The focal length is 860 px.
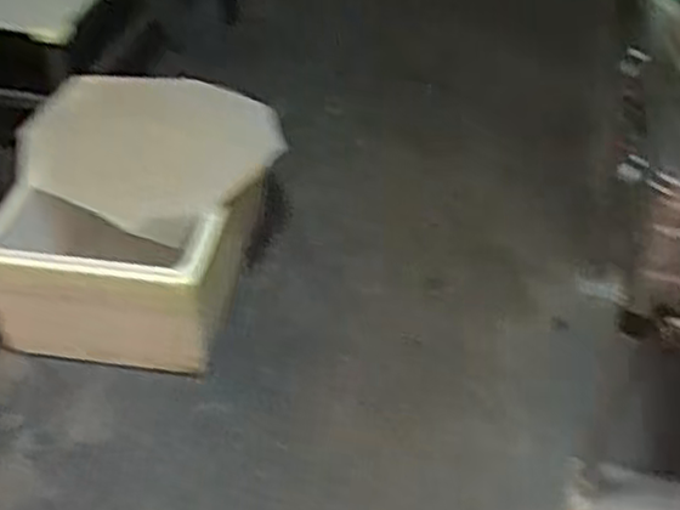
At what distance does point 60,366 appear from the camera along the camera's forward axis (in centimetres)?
182.4

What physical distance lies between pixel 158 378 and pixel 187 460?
22.6 cm

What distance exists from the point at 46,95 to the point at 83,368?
24.92 inches

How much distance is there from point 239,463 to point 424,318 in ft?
1.897

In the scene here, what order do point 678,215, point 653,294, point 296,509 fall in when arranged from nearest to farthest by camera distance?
point 678,215
point 653,294
point 296,509

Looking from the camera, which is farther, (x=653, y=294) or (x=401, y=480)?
(x=401, y=480)

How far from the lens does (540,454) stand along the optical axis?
1.706m

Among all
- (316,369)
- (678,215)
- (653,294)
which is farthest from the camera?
(316,369)

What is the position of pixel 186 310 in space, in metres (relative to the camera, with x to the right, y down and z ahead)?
(-0.328, 0.118, 1.848)

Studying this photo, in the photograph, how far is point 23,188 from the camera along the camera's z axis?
1775 mm

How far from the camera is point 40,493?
1.649 metres

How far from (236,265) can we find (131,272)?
0.375m

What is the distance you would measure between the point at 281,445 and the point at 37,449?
1.570 ft

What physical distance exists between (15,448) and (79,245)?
1.367ft

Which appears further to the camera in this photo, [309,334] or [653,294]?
[309,334]

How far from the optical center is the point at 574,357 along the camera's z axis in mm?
2131

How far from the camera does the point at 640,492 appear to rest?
5.218 ft

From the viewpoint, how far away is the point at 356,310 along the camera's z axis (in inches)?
79.62

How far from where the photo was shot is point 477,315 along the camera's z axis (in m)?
2.027

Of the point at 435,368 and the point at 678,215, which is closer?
the point at 678,215

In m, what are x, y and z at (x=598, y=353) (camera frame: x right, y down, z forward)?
(0.627, 0.240, 2.092)

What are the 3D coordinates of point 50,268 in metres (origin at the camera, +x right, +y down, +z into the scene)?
(-0.565, 0.027, 1.689)

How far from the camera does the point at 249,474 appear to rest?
1.681 metres
